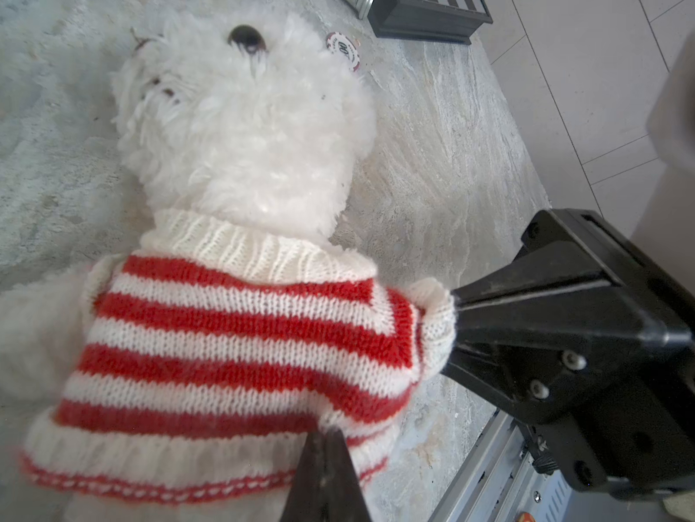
At what distance from the camera does the red-and-white striped knit sweater @ (237, 339) appear?
Answer: 89 millimeters
I'd like the distance from the camera to the surface at (56, 48).
Answer: 162 millimeters
The surface at (140, 80) nearer to the lens than the surface at (74, 405)?
Answer: no
Which of the surface at (572, 472) and the surface at (384, 43) is the camera farther from?
Answer: the surface at (384, 43)
